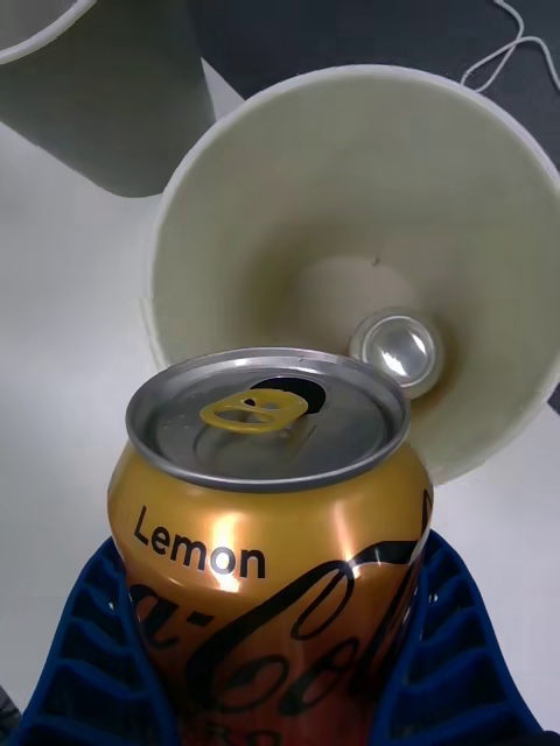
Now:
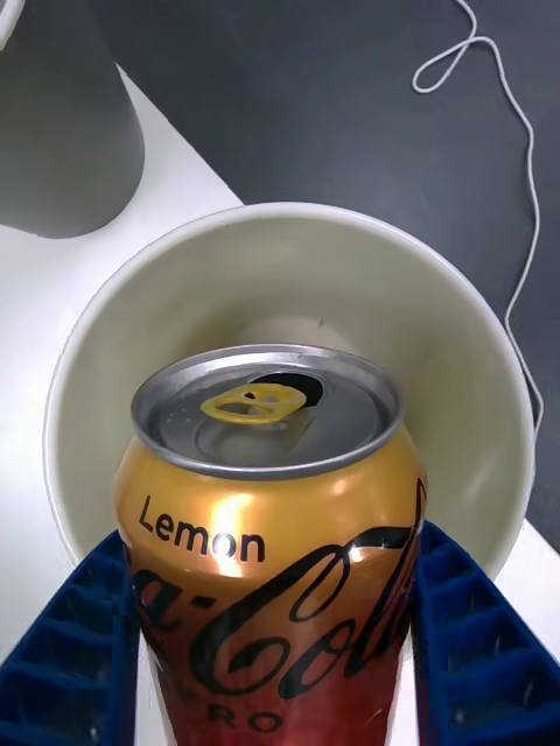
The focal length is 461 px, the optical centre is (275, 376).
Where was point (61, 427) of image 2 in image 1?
[157, 269]
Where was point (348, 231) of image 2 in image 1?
[401, 90]
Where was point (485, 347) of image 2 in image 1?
[532, 186]
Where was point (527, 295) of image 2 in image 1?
out of view
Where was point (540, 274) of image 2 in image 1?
out of view
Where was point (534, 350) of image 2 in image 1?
out of view
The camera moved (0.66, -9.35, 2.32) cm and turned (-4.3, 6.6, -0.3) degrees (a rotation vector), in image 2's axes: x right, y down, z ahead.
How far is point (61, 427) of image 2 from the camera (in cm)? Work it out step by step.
In image 1: (157, 269)
Lens distortion: small
Corrected for the turn = (157, 269) rotated by (4.3, -6.6, 0.3) degrees = (96, 226)
Shift in y = 226 - 427 = -201 px
Pixels from centre = 226 - 376 = -150 px
Depth = (focal length * move down - pixels from centre * move ahead) / shift = (461 * (-9.35) - (-150) * 2.32) / (-201) = (-4310.35 - (-348)) / (-201) = -3962.35 / (-201) = 19.7 cm
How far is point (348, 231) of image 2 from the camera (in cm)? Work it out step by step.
In image 1: (401, 90)
Lens distortion: small
Corrected for the turn = (401, 90) rotated by (4.3, -6.6, 0.3) degrees = (352, 48)
Shift in y = 48 - 231 = -183 px
Pixels from centre = 48 - 376 = -328 px
Depth = (focal length * move down - pixels from centre * move ahead) / shift = (461 * (-9.35) - (-328) * 2.32) / (-183) = (-4310.35 - (-760.96)) / (-183) = -3549.39 / (-183) = 19.4 cm
